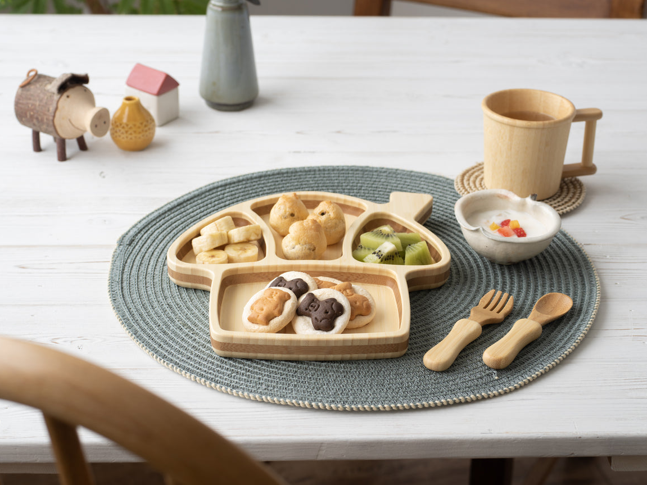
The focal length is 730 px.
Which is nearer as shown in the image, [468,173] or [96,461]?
[96,461]

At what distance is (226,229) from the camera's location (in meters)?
0.85

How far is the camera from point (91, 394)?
0.30 m

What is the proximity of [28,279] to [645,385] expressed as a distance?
0.65 m

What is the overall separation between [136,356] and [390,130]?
613mm

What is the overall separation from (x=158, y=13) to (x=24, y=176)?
1511mm

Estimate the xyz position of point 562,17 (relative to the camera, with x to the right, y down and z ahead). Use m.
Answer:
(0.58, -0.54, 1.74)

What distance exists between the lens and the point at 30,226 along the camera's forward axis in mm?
916

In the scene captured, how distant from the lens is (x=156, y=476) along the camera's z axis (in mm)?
1629

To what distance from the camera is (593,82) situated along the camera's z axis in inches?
52.9

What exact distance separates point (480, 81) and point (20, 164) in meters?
0.81

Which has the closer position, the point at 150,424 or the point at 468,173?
the point at 150,424

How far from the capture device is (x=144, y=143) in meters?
1.10

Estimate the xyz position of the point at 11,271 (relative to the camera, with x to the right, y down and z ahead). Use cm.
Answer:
(-36, 3, 83)

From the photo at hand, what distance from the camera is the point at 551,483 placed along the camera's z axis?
1.64m

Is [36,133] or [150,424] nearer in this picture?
[150,424]

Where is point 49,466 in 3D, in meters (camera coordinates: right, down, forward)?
(-0.24, 0.20, 0.64)

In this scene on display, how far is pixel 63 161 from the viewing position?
107 cm

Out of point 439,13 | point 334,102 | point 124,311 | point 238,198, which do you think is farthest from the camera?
point 439,13

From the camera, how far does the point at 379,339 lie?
693mm

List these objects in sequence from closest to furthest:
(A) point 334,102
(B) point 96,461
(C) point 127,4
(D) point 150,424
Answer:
(D) point 150,424
(B) point 96,461
(A) point 334,102
(C) point 127,4

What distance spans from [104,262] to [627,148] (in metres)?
0.80

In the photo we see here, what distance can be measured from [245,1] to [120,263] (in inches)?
21.9
